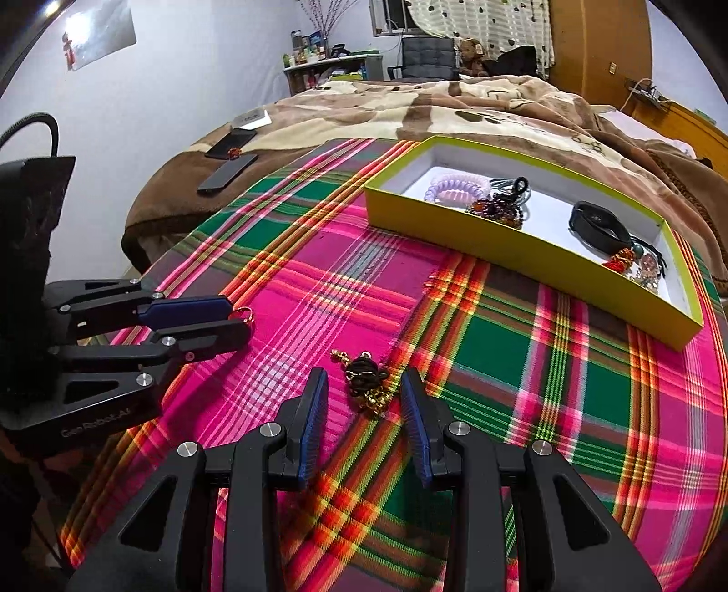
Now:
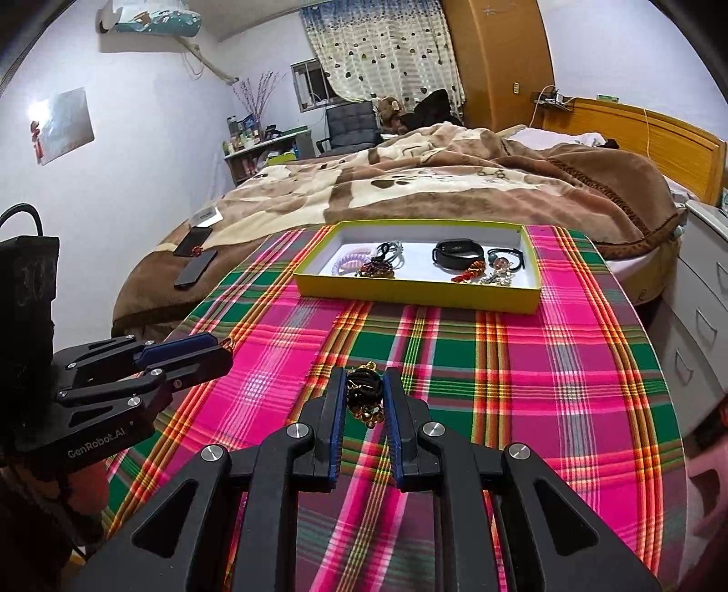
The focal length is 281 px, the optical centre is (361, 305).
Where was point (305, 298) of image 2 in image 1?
[375, 229]
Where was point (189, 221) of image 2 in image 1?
[230, 122]
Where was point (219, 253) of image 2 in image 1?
[259, 158]
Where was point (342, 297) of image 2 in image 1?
[438, 242]
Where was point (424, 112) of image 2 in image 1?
[509, 63]
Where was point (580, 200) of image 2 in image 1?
[676, 208]
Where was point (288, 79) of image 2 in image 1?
[364, 2]
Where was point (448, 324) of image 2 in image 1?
[600, 339]
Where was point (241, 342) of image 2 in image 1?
[258, 286]
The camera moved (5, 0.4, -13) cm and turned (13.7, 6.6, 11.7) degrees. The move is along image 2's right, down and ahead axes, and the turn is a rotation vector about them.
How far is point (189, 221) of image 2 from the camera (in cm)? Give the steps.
Same point in image 1: (230, 122)
Lens distortion: too large to triangulate
Estimated depth ≈ 85.3 cm
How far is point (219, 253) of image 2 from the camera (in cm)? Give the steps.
Same point in image 1: (259, 158)
Lens distortion: too large to triangulate
Estimated depth ≈ 69.7 cm
